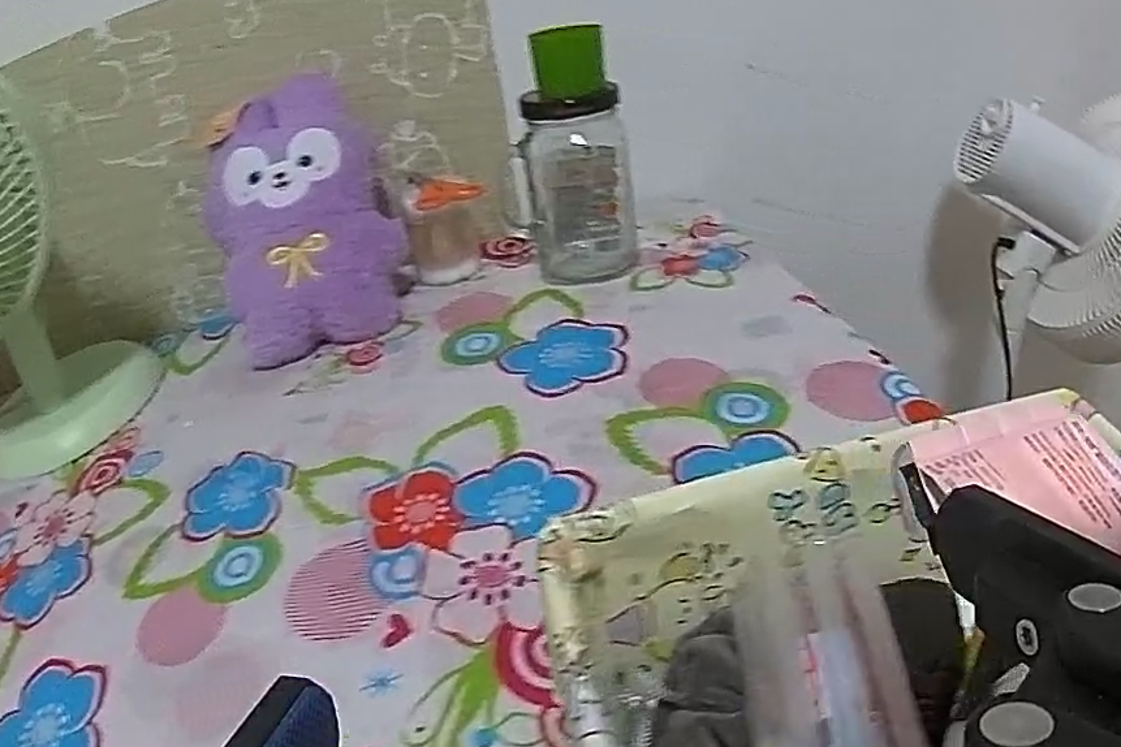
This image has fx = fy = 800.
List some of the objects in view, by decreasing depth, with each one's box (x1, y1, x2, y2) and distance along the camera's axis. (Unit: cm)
1. glass jar: [397, 177, 486, 286]; 56.9 cm
2. glass jar: [516, 86, 638, 282]; 52.1 cm
3. purple plush toy: [203, 73, 408, 370]; 50.2 cm

